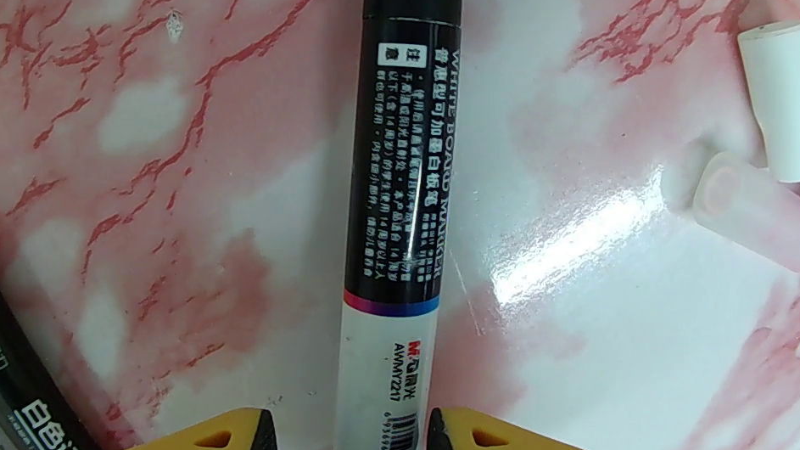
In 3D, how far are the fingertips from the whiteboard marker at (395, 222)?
about 4cm
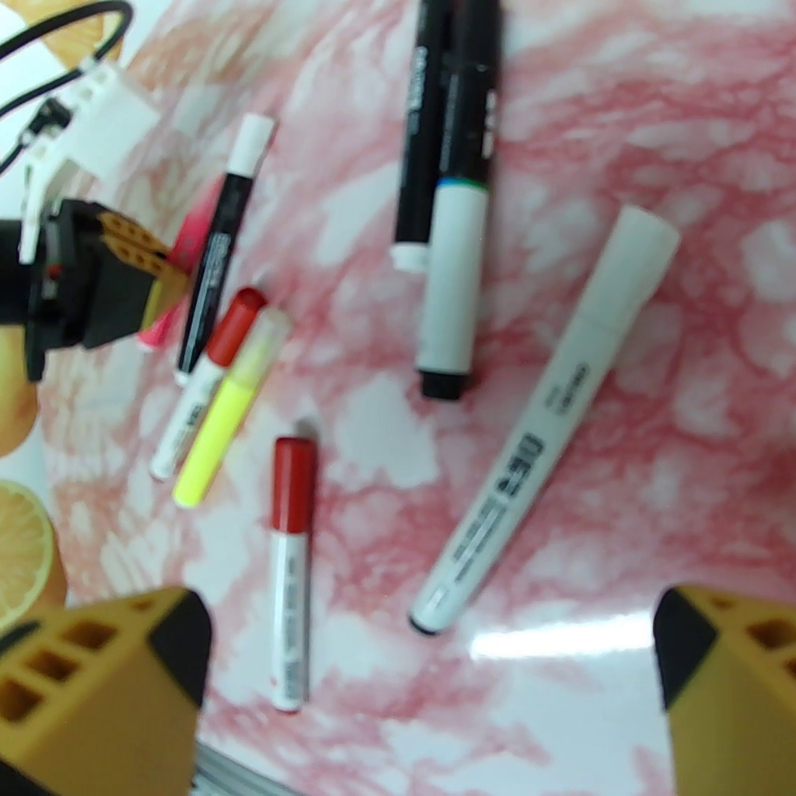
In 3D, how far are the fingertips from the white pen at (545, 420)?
about 6cm
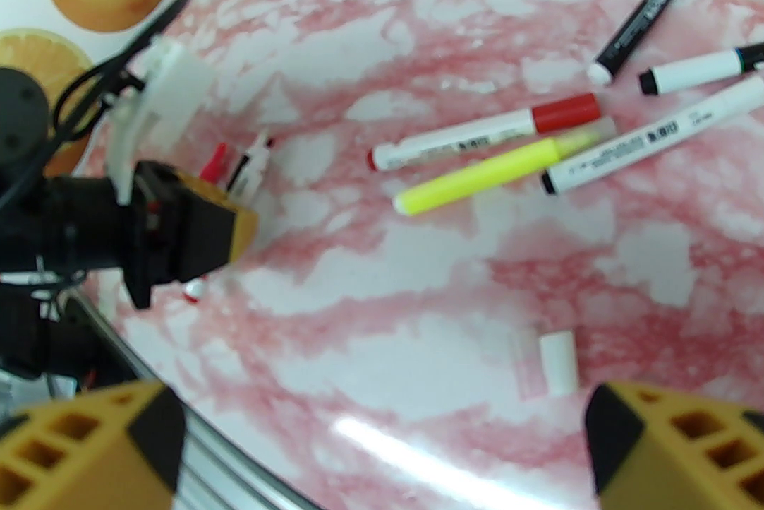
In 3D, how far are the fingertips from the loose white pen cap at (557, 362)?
about 14cm
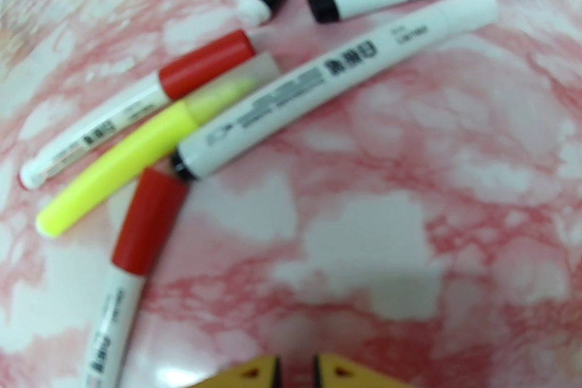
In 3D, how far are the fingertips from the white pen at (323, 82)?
about 9cm
